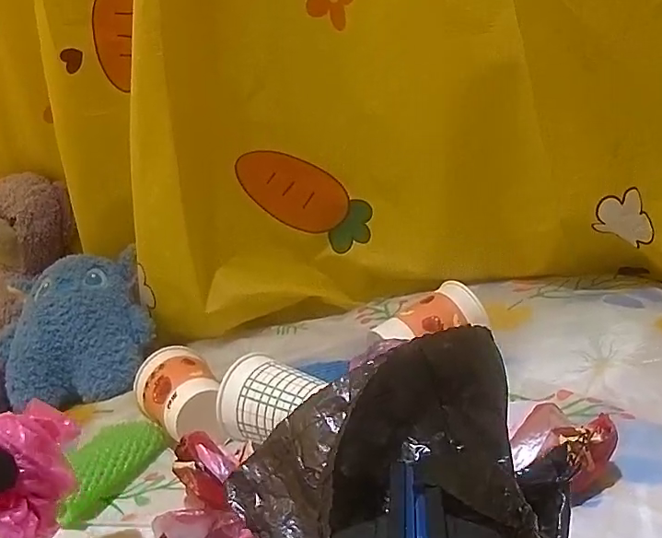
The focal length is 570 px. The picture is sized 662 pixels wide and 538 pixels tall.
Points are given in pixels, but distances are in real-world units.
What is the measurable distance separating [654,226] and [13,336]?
0.698m

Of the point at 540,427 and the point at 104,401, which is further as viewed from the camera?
the point at 104,401

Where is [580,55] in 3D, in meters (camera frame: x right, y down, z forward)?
(0.210, -0.194, 0.441)

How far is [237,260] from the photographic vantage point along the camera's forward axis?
0.636 metres

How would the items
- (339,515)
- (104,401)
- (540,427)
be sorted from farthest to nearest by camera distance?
(104,401), (540,427), (339,515)

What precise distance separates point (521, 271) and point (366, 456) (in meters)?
0.475

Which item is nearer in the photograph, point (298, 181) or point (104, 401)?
point (104, 401)

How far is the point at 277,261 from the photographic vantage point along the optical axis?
2.148ft

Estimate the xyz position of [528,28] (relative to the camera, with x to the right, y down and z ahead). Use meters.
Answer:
(0.157, -0.207, 0.427)

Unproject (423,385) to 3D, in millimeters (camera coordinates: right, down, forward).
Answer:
(22, 27, 131)

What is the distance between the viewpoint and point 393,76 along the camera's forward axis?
0.531 metres

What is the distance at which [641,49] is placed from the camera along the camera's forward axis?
468 mm

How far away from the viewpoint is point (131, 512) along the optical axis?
1.162 ft

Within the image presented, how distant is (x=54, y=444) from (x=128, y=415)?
290 millimetres

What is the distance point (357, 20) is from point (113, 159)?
33.0cm

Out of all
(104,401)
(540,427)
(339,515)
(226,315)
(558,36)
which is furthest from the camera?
(226,315)

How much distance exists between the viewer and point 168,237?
0.588 metres

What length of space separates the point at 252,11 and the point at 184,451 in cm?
49.8

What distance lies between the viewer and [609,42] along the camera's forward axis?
1.502 feet

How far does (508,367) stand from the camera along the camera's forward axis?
16.76 inches

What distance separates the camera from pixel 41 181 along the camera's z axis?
727 mm

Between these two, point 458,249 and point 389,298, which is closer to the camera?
point 458,249

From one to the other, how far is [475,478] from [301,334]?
1.601 feet
